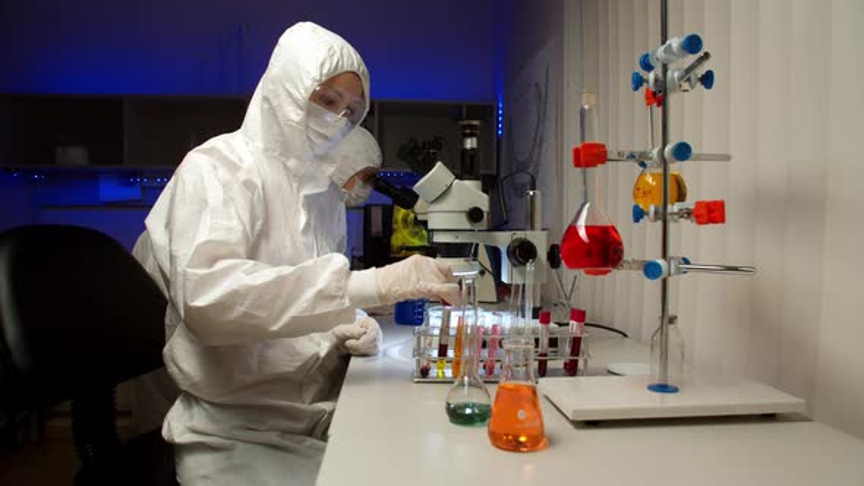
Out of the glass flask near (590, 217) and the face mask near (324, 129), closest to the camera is the glass flask.
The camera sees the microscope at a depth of 127.0 centimeters.
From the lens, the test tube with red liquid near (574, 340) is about 114.4 centimeters away.
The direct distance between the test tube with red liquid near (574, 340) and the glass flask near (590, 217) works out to 23.1 centimeters.
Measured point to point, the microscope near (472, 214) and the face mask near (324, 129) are 33.2 centimeters apart.
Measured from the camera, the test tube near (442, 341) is 114.9 centimeters away.
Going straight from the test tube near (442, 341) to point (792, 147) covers 57.4 centimeters.
